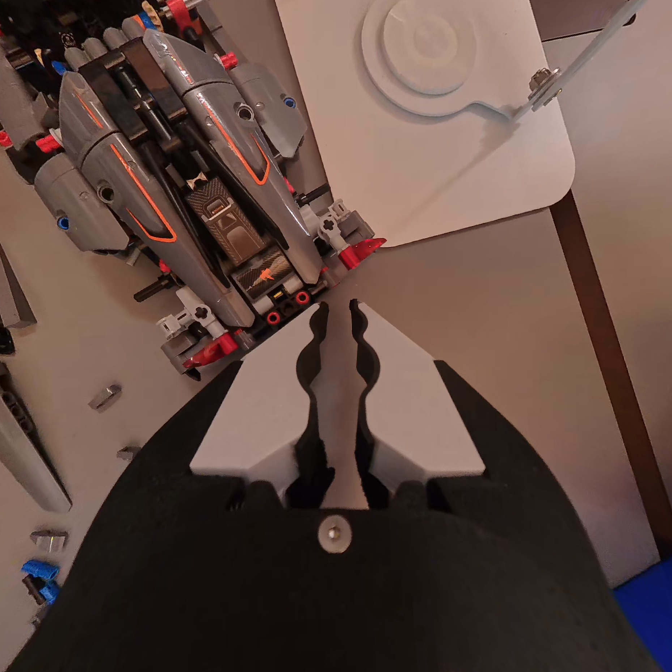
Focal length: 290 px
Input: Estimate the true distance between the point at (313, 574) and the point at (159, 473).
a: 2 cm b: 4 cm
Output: b
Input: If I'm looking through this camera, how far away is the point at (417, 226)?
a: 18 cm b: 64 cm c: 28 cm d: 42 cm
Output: a
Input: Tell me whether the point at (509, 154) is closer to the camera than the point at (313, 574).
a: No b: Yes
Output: a
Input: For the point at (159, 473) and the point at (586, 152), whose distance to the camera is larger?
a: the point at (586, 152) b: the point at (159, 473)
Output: a
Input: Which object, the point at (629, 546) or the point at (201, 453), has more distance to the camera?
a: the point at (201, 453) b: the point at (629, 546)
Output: b
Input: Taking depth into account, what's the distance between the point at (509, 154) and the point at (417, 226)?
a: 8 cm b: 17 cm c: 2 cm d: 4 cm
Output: a
